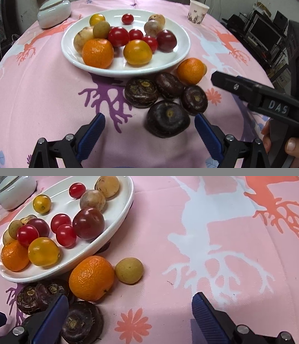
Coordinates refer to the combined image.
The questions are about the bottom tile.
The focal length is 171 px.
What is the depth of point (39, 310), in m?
0.155
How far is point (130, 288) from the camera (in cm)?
16.5
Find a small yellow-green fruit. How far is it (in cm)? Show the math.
Location: (129, 270)
Endpoints: (119, 281), (139, 260)
Apparent span = sqrt((139 - 119)^2 + (281 - 260)^2) = 29 px
True span: about 2.8 cm
Distance = focal length * true span / apparent span = 171 * 2.8 / 29 = 16.5 cm
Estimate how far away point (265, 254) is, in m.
0.135
